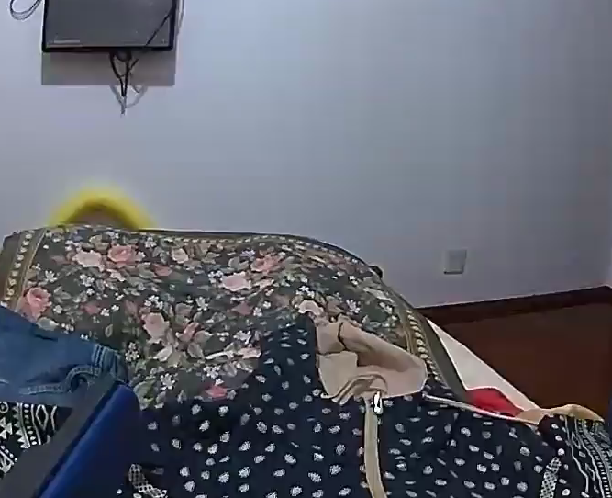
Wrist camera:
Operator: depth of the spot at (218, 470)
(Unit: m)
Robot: 0.51 m
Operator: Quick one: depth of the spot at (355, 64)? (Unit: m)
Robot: 1.71 m
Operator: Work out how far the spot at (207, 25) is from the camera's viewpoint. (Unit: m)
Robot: 1.56 m
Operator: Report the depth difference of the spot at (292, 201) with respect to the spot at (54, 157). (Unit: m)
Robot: 0.24 m
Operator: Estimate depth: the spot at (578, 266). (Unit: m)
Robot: 2.23 m
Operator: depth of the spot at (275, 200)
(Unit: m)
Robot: 1.79 m
